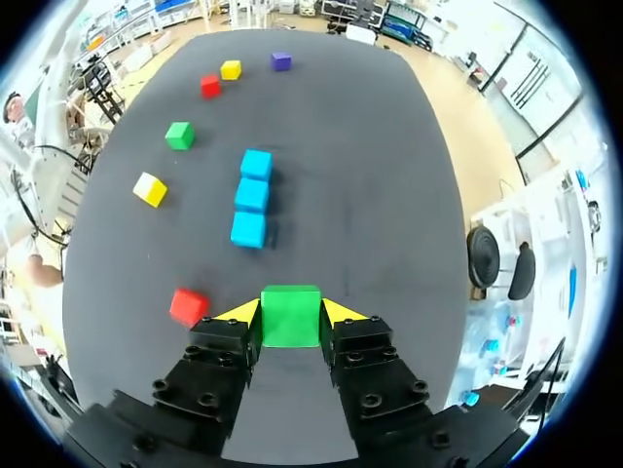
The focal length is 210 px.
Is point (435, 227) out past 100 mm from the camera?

yes

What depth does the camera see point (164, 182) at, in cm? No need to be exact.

I'd estimate 24 cm.

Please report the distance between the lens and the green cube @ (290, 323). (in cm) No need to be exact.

The green cube @ (290, 323) sits about 10 cm away.

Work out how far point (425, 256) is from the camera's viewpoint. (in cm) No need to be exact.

24 cm.

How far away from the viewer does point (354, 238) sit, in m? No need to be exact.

Roughly 0.24 m from the viewpoint.

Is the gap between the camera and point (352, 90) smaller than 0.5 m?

yes

